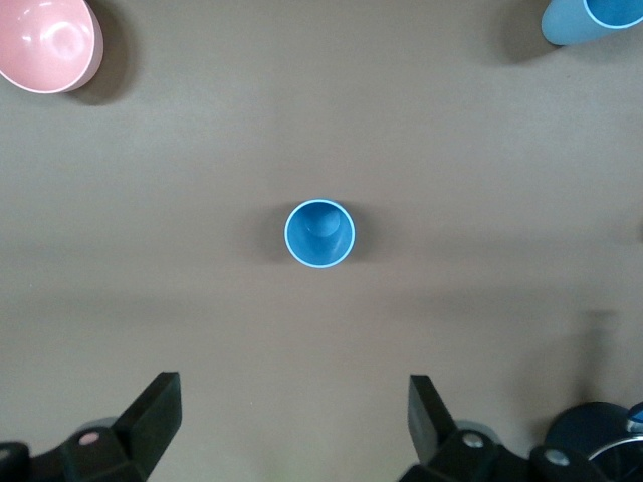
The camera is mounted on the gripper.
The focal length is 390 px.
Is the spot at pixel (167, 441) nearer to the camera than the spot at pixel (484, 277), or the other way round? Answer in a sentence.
Between the spot at pixel (484, 277) and the spot at pixel (167, 441), the one that comes first in depth is the spot at pixel (167, 441).
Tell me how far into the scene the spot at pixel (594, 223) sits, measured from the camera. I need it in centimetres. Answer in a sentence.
Relative to the camera, the spot at pixel (594, 223) sits at a depth of 52.9 cm.
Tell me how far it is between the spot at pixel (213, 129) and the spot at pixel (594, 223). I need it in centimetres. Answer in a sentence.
The Euclidean distance from the spot at pixel (213, 129) to the spot at pixel (594, 223) measures 53.4 cm.
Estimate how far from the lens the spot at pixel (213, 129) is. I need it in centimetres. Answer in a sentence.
Along the camera's viewing axis, the spot at pixel (213, 129) is 51.7 cm out.
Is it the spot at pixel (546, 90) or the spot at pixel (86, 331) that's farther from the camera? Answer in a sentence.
Of the spot at pixel (546, 90) and the spot at pixel (86, 331), the more remote from the camera is the spot at pixel (86, 331).
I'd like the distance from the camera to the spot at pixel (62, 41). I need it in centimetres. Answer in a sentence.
From the lens, the spot at pixel (62, 41) is about 49.3 cm away.
